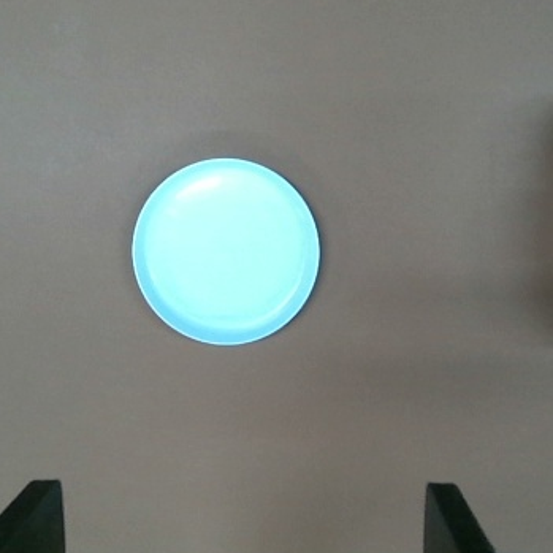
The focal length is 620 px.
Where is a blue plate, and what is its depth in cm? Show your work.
Pixel: (225, 240)
Endpoints: (133, 251), (319, 251)
Apparent size = 319 − 133 = 186 px
Physical size ≈ 18.4 cm
Distance from the camera = focal length × physical size ÷ apparent size = 620 × 18.4 ÷ 186 = 61.3 cm
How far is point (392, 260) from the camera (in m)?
0.628
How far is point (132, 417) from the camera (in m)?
0.649
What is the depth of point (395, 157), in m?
0.615
